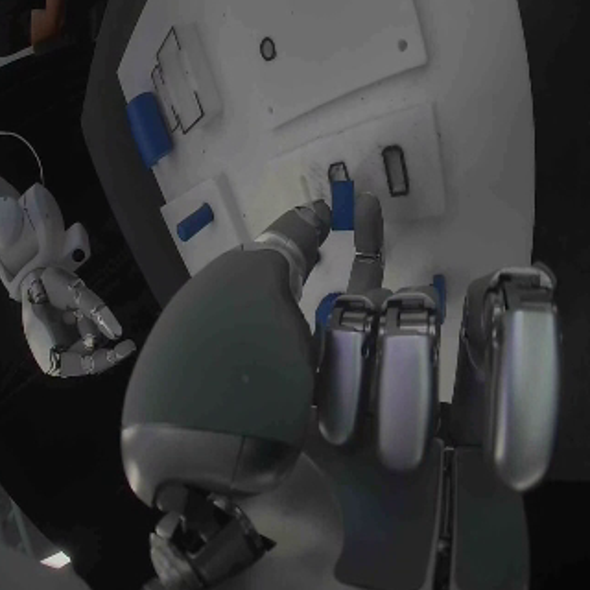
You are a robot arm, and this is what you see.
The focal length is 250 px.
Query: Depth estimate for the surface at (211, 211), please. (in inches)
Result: Looks like 9.4in.
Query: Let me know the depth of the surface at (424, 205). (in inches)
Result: Roughly 4.9in.
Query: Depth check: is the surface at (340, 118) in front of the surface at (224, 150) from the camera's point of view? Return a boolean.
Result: True
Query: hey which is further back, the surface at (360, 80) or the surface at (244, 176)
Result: It would be the surface at (244, 176).
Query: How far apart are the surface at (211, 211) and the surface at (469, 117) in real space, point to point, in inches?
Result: Looks like 8.8in.
